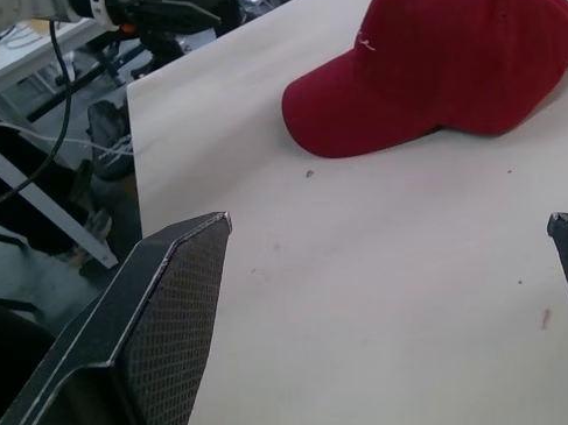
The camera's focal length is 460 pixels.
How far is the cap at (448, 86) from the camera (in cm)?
38.9
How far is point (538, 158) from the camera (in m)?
0.339
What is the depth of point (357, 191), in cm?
37.5
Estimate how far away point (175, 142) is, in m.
0.517
